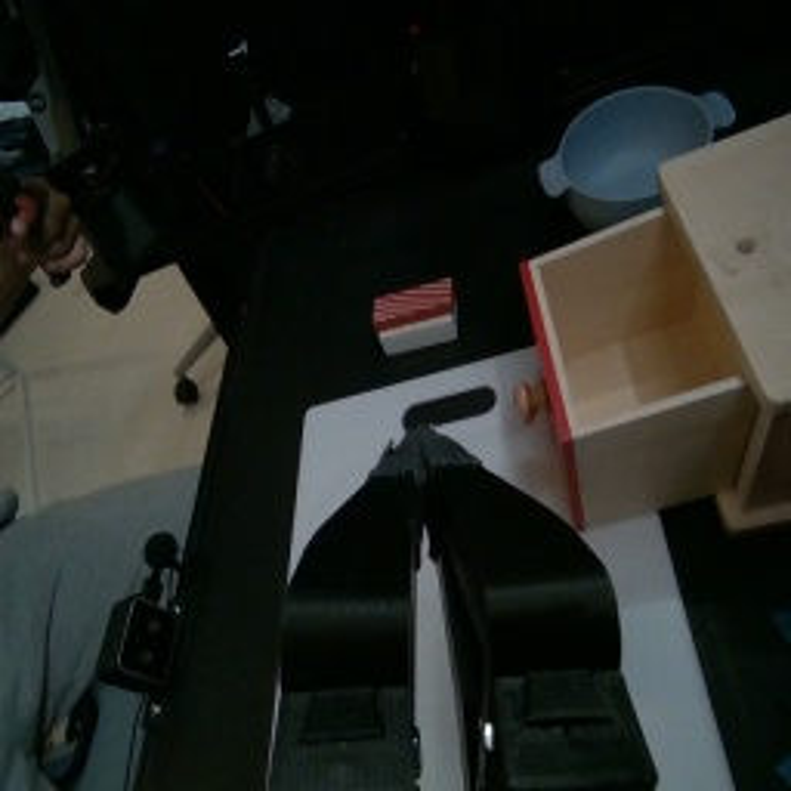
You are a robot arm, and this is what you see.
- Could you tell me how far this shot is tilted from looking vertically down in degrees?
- ~41 degrees.
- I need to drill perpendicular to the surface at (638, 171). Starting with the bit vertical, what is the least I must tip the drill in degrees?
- ~19 degrees.
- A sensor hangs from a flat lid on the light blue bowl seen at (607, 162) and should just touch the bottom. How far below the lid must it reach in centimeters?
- ~4.1 cm.
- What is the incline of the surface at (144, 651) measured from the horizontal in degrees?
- ~46 degrees.
